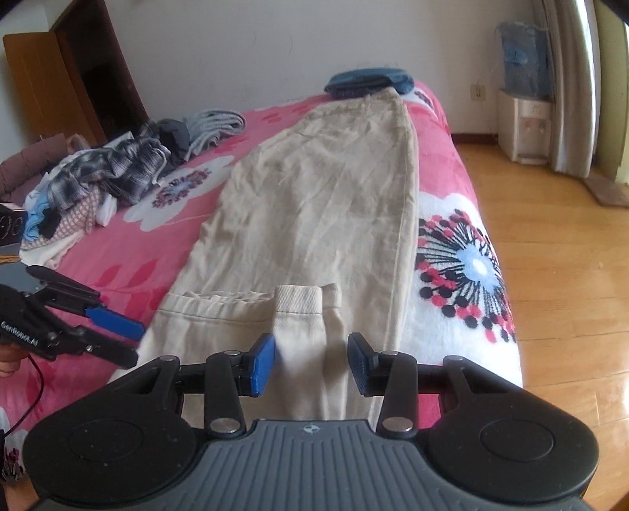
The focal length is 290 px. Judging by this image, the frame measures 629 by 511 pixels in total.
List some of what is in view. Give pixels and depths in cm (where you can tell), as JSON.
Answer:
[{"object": "water dispenser", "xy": [523, 109]}, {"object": "folded dark blue garment", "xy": [370, 81], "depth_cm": 65.7}, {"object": "wooden floor", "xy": [559, 243], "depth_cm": 80.3}, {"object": "hems", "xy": [251, 302], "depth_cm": 18.4}]

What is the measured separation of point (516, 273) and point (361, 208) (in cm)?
77.4

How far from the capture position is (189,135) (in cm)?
63.0

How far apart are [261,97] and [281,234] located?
162.1 cm

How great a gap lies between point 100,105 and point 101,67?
15.15 inches

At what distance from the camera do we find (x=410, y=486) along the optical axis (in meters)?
0.039

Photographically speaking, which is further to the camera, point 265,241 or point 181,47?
point 181,47

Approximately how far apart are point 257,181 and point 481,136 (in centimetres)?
158.1

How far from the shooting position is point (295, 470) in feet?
0.146

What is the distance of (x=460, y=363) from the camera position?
81 millimetres

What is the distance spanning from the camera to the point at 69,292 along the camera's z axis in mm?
202

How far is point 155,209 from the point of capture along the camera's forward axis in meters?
0.480

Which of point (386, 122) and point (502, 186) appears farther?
point (502, 186)

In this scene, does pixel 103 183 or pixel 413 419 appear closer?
pixel 413 419

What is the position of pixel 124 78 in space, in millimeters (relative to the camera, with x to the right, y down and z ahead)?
(-1393, -1336, 1562)

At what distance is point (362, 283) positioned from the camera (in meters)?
0.210

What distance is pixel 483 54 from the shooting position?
1.084 m

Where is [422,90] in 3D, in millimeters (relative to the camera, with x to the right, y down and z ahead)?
(308, -475, 710)
